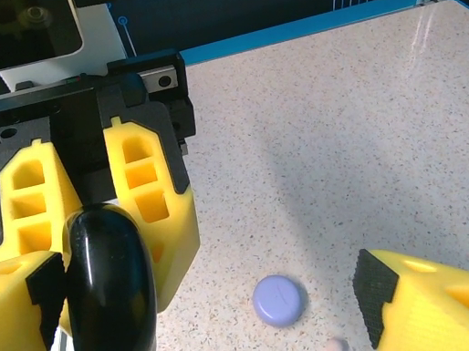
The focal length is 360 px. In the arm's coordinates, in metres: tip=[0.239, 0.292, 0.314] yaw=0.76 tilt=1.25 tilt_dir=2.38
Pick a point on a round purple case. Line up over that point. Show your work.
Round purple case: at (278, 299)
Going straight down, the gripper lands: below the picture
Gap right in the picture ≈ 0.025 m
Gap up in the picture ≈ 0.093 m
Picture right, in the arm's axes = (cos(yaw), sin(yaw)) = (cos(0.76), sin(0.76)) = (0.725, 0.689)
Picture up, in the arm's axes = (-sin(yaw), cos(yaw)) = (-0.689, 0.725)
Move = gap right · picture right + gap up · picture up = 0.025 · (0.725, 0.689) + 0.093 · (-0.689, 0.725) = (-0.046, 0.085) m
New position = tip + move = (0.239, 0.292) + (-0.046, 0.085) = (0.193, 0.377) m
Length of the move = √((-0.046)² + 0.085²) = 0.097 m
Lined up before the move (within 0.02 m)? 0.097 ≥ 0.02, so no
